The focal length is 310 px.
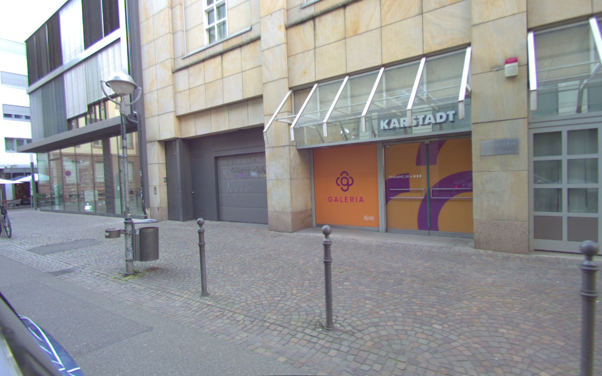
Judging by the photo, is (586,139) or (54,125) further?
(54,125)

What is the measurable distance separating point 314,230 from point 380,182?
2.26 metres

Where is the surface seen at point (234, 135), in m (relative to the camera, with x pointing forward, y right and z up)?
(10.56, -2.09, 1.70)

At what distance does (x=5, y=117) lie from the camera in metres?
30.3

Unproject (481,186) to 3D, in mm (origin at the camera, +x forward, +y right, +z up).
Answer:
(6706, 3967, 13)

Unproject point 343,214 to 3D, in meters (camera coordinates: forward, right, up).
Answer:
(8.77, 1.31, -0.76)

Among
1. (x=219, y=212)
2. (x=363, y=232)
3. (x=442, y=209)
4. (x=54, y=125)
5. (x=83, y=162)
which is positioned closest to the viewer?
(x=442, y=209)

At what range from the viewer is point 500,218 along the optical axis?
5713 mm

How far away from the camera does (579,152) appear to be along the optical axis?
17.8 feet

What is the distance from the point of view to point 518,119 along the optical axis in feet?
18.0

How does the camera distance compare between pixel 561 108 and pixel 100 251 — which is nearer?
pixel 561 108

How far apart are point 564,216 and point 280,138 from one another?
20.6 ft

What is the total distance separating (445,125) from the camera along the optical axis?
6.53m

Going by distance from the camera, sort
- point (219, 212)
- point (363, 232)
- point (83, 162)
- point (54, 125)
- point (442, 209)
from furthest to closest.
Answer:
point (83, 162) > point (54, 125) > point (219, 212) > point (363, 232) > point (442, 209)

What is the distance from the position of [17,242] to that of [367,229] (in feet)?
33.9

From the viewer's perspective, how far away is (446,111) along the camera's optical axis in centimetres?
639

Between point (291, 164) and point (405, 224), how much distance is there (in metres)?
3.32

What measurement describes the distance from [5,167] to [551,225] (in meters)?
37.4

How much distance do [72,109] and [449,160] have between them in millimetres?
18108

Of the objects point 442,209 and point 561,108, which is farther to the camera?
point 442,209

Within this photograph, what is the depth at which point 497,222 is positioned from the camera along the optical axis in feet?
18.9

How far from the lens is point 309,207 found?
921cm

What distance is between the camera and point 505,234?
5.70m
